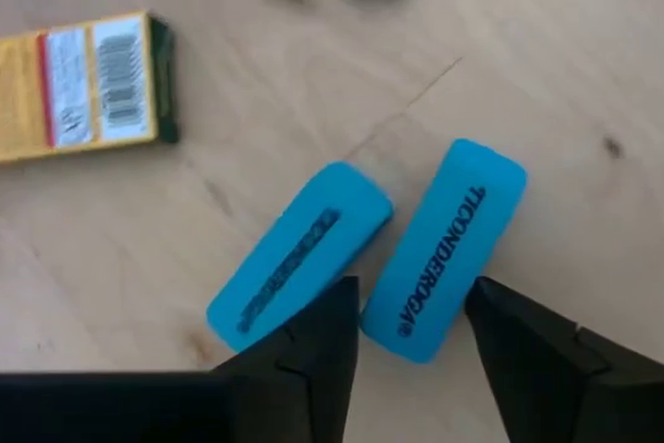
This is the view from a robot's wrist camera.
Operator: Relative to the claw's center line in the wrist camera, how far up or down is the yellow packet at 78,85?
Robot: About 53 mm up.
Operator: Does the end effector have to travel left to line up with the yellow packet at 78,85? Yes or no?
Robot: yes
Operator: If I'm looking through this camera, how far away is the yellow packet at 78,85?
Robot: About 92 mm from the camera.
